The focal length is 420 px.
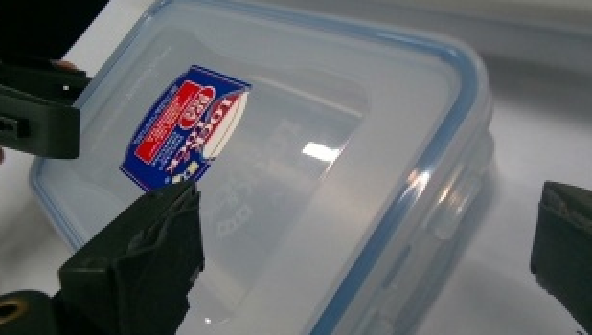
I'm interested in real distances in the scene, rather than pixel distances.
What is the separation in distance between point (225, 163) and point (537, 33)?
0.142 m

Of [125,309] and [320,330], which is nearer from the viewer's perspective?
[125,309]

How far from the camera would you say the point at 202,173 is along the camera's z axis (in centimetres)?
13.9

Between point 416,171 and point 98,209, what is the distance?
123mm

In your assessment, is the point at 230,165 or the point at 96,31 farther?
the point at 96,31

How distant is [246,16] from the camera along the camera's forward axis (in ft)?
0.558

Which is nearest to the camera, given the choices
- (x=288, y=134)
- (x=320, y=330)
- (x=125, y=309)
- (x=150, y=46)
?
(x=125, y=309)

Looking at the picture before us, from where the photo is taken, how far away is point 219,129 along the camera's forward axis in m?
0.144

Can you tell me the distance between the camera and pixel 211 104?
6.03 inches

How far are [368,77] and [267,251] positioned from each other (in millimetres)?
57

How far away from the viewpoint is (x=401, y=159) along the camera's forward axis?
0.102 metres

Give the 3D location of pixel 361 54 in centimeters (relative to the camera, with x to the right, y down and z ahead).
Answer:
(2.0, -3.4, 12.6)

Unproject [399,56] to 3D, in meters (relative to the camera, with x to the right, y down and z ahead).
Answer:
(0.030, -0.032, 0.118)

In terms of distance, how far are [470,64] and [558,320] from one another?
0.285ft

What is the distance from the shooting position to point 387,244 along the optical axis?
9.7cm

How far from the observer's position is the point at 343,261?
99 millimetres

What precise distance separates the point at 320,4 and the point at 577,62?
0.151 meters

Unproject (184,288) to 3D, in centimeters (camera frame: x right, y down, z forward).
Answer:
(-2.2, 2.4, 8.4)

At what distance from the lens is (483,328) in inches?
5.29

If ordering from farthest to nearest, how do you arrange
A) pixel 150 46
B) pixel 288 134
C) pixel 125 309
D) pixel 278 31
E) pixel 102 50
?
pixel 102 50, pixel 150 46, pixel 278 31, pixel 288 134, pixel 125 309

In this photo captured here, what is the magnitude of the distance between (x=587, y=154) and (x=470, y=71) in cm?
7.2

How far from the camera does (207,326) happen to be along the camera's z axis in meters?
0.112
